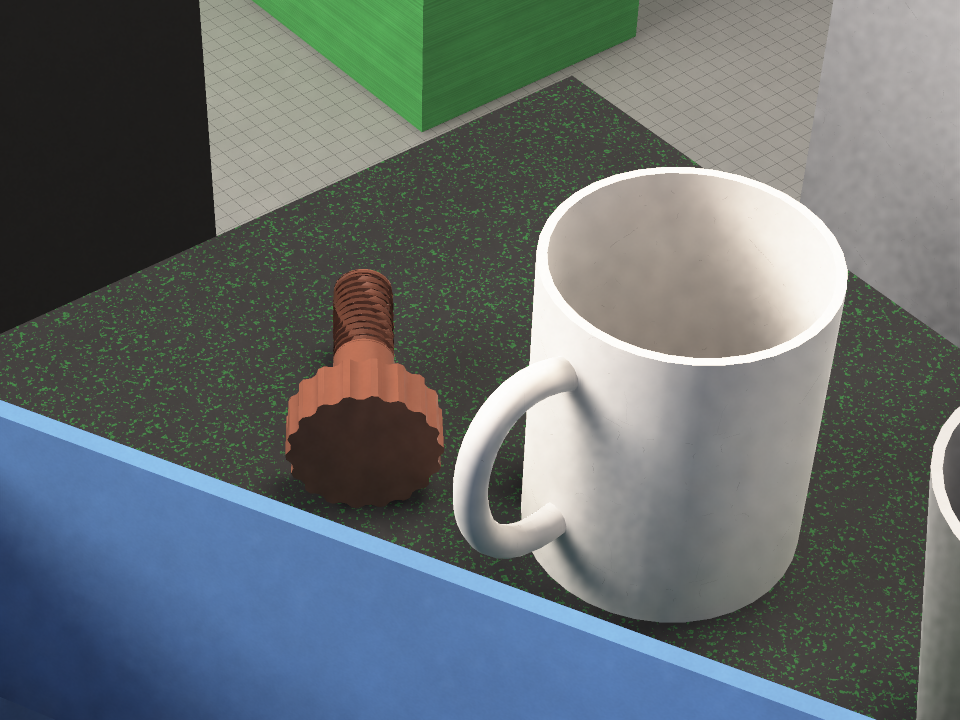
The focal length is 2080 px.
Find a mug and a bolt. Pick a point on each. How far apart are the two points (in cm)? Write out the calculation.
Mug: pixel (655, 433), depth ≈ 56.5 cm
Bolt: pixel (364, 408), depth ≈ 61.8 cm
Difference in the image plane ≈ 8.2 cm
Depth difference = 61.8 - 56.5 = 5.3 cm
Total distance = √(difference in the image plane² + depth difference²) = √(8.2² + 5.3²) = 9.8 cm
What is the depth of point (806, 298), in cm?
60.7
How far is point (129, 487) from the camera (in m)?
0.496
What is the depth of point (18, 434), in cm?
50.2
